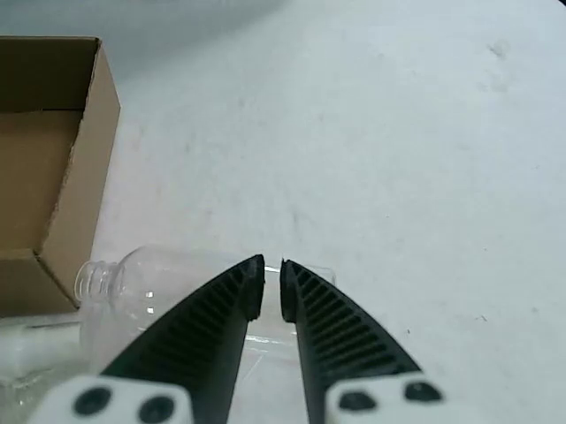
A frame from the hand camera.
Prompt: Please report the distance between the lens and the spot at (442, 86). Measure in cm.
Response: about 37.3 cm

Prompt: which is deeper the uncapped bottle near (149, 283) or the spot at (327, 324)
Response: the uncapped bottle near (149, 283)

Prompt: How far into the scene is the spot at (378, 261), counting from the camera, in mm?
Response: about 245 mm

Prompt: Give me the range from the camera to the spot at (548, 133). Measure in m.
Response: about 0.343 m

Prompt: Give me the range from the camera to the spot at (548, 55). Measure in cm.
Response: about 42.5 cm

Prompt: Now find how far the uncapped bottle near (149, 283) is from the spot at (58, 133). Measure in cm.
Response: about 13.8 cm

